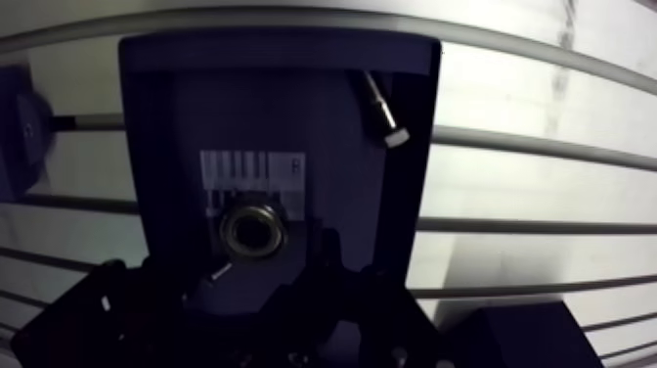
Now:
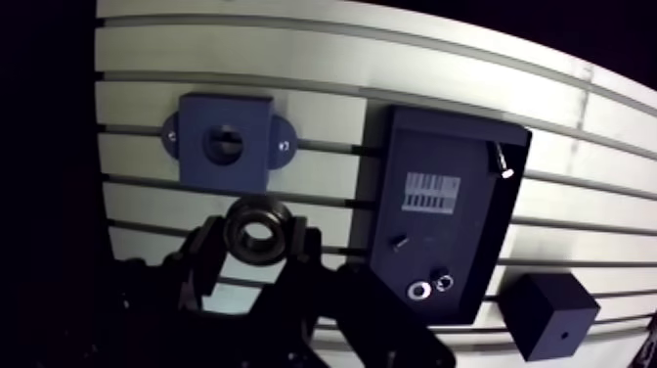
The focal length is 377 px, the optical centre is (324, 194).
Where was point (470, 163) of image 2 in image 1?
[321, 123]
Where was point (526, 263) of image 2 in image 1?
[479, 294]
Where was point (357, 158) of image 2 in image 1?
[125, 134]
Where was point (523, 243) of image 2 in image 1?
[468, 262]
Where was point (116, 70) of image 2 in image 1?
out of view
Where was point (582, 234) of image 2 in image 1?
[582, 241]
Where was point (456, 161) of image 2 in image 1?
[288, 122]
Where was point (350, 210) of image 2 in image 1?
[138, 219]
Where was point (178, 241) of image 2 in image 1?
out of view
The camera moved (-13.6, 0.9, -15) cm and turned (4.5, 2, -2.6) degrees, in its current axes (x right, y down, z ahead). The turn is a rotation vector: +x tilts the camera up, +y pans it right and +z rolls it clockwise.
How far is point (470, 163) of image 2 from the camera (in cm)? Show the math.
Same point in image 1: (321, 123)
Lens distortion: too large to triangulate
Depth ≈ 31.6 cm
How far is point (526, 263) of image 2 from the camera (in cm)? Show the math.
Same point in image 1: (479, 294)
Lens distortion: too large to triangulate
Depth ≈ 37.2 cm
